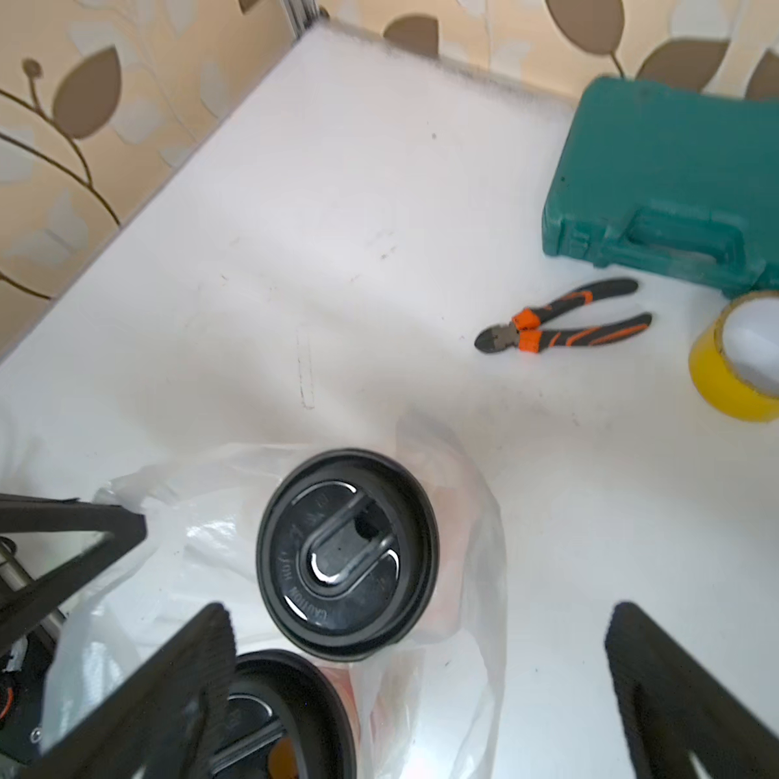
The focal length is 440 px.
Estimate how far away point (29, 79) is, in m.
0.47
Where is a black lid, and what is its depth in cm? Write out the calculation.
Location: (347, 533)
Endpoints: (257, 554), (438, 554)
Size in the image = 438 - 257 = 181 px
True size: about 8.7 cm
Depth = focal length * true size / size in the image = 440 * 8.7 / 181 = 21.1 cm
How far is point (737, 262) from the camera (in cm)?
37.8
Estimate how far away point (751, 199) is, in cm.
38.1
